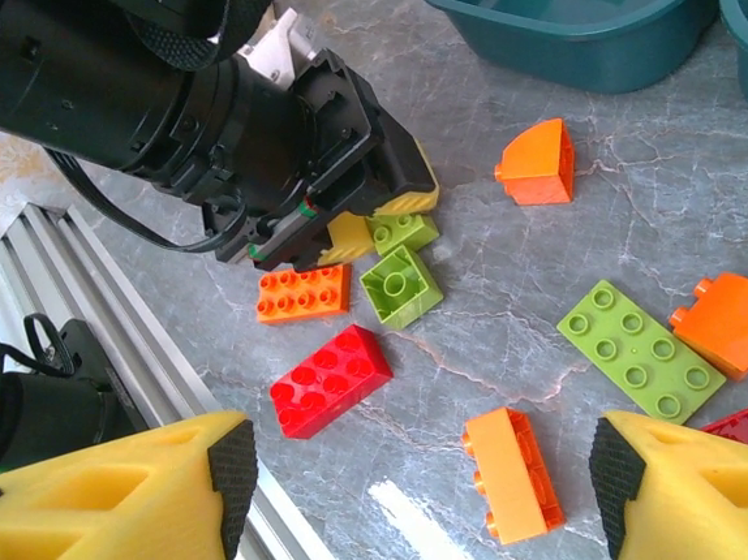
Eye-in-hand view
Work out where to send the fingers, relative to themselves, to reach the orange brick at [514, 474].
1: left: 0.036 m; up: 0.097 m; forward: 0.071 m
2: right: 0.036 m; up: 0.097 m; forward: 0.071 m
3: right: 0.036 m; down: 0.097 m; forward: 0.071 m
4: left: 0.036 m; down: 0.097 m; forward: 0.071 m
3
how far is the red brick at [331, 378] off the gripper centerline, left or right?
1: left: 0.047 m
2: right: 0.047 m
1
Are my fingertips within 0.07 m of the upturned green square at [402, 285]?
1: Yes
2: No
2
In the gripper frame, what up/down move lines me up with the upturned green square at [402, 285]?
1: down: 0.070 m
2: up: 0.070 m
1
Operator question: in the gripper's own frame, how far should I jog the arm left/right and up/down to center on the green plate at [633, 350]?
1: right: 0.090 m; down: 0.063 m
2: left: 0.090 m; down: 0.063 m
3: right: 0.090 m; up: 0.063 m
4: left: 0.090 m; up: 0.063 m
1
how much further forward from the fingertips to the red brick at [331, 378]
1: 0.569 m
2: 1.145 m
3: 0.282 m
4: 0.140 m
4
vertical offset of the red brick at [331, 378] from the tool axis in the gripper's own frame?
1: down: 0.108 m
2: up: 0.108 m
1
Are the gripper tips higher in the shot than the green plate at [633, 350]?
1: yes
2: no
2
